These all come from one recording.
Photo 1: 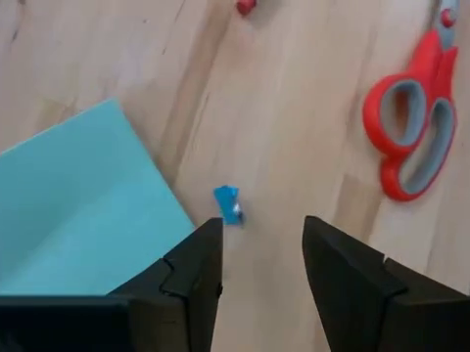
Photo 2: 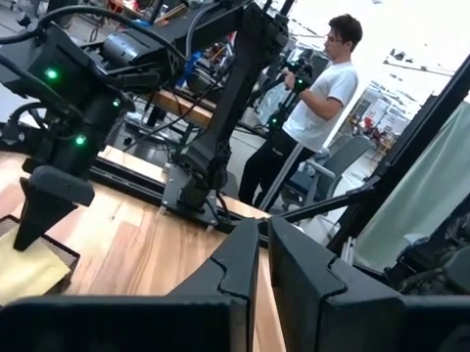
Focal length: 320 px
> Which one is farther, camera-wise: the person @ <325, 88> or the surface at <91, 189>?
person @ <325, 88>
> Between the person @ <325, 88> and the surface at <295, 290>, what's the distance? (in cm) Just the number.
176.2
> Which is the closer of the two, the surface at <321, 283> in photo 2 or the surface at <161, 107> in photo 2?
surface at <321, 283> in photo 2
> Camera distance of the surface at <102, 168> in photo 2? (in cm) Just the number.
66.7
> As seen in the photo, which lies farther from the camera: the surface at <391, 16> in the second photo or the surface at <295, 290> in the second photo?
surface at <391, 16> in the second photo
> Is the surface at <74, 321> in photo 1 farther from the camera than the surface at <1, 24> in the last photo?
no
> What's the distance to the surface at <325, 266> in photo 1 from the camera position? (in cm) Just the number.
8.3
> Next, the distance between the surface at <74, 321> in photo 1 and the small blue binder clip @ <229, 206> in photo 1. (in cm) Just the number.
9.9
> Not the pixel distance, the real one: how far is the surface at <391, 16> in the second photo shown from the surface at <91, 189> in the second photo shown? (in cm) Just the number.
483.5
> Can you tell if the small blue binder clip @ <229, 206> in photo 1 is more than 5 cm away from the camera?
yes
